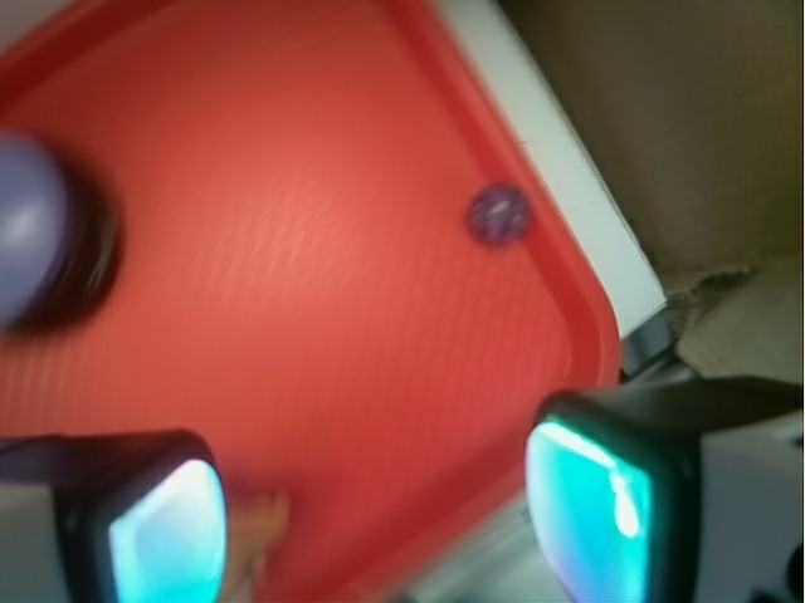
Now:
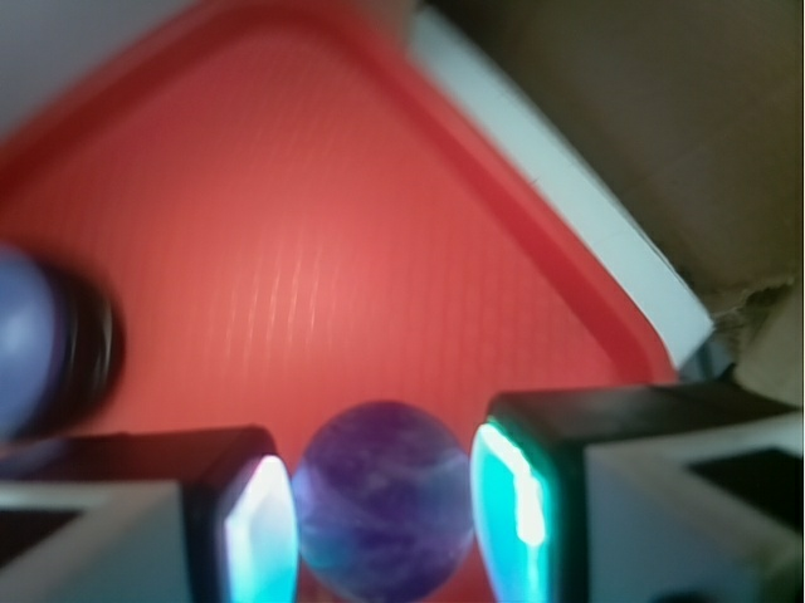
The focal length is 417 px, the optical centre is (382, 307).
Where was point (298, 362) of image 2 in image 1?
[282, 286]
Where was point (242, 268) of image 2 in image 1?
[237, 192]
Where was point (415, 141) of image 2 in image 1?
[416, 89]
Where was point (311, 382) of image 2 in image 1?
[291, 305]
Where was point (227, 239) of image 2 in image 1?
[225, 162]
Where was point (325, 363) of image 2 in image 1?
[306, 290]
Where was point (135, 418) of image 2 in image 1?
[127, 320]
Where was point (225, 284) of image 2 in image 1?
[220, 205]
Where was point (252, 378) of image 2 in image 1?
[237, 295]
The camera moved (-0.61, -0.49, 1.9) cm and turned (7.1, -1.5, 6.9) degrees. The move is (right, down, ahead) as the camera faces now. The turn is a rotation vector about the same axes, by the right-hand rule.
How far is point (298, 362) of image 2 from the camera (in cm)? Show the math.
In image 1: (282, 286)
Lens distortion: small
Without the rotation = (282, 286) rotated by (-7.1, 1.5, -6.9) degrees = (294, 349)
Parallax in y = 349 - 362 = -13 px
Pixels from centre = 349 - 307 = 42 px
Depth = (focal length * move down - pixels from centre * move ahead) / parallax = (417 * (-0.49) - 42 * 1.9) / (-13) = (-204.33 - 79.8) / (-13) = -284.13 / (-13) = 21.9 cm
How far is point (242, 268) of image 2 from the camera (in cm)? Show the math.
In image 1: (237, 192)
Lens distortion: small
Without the rotation = (237, 192) rotated by (-7.1, 1.5, -6.9) degrees = (243, 264)
Parallax in y = 264 - 268 = -4 px, too small to triangulate
Depth: about 21.5 cm
